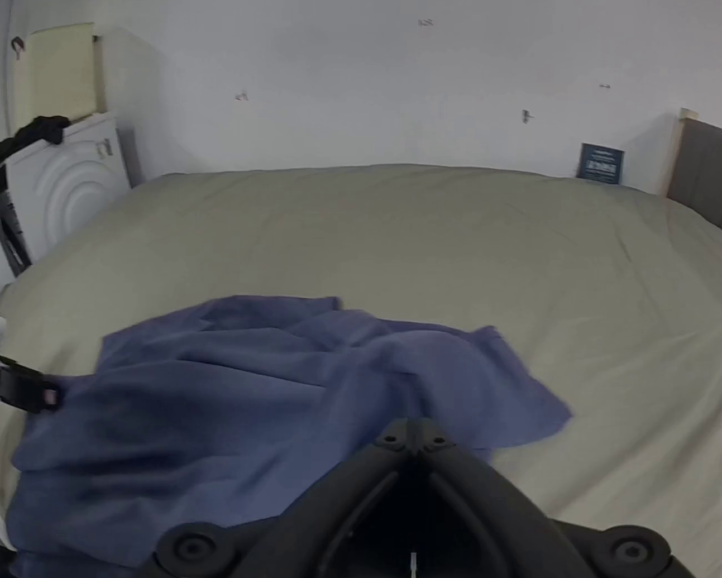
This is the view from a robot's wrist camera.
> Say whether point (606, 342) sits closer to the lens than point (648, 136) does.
Yes
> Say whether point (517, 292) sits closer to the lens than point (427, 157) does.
Yes
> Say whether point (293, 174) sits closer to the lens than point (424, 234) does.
No
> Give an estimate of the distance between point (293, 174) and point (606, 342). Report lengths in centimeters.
88.9 cm
